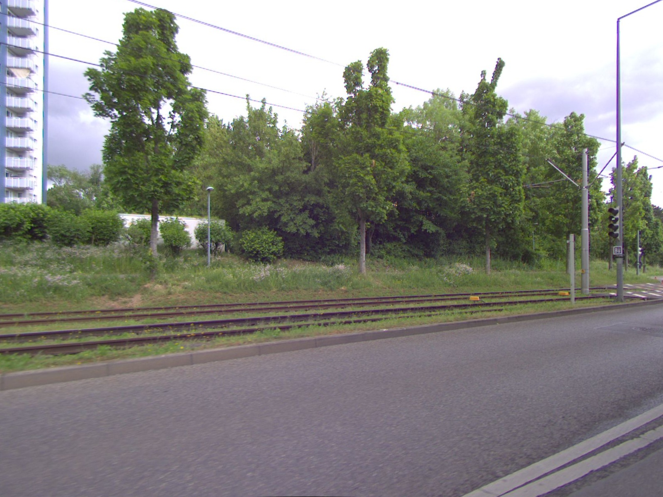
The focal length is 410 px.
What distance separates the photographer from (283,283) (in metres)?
16.6

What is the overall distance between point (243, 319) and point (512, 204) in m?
20.0

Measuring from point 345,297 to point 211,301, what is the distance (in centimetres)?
550

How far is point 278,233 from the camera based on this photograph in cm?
2349

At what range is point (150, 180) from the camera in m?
13.2

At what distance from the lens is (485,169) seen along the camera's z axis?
2551 centimetres

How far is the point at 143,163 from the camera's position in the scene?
551 inches

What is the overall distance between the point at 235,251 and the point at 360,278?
7826 millimetres

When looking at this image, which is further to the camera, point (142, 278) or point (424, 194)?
point (424, 194)

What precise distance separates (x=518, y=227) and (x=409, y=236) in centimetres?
982

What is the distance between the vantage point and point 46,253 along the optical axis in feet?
53.0

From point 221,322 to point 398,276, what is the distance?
12.9m

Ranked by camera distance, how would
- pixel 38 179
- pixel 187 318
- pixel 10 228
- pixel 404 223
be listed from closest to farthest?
pixel 187 318 → pixel 10 228 → pixel 404 223 → pixel 38 179

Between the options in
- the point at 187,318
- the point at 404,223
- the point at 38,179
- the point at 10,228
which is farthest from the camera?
the point at 38,179

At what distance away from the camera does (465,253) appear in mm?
33552

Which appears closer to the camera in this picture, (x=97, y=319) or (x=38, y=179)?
(x=97, y=319)

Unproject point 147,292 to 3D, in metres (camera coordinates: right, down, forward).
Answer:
(-6.41, 1.47, 13.85)

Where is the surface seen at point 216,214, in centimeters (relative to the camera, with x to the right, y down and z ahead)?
(-704, -198, 2448)

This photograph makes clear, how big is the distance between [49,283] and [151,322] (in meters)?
5.77

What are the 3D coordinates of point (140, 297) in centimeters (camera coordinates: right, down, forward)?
(-645, 160, 1343)

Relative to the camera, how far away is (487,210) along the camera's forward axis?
24.8 meters

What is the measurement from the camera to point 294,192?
22.9m

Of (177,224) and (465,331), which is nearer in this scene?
(465,331)
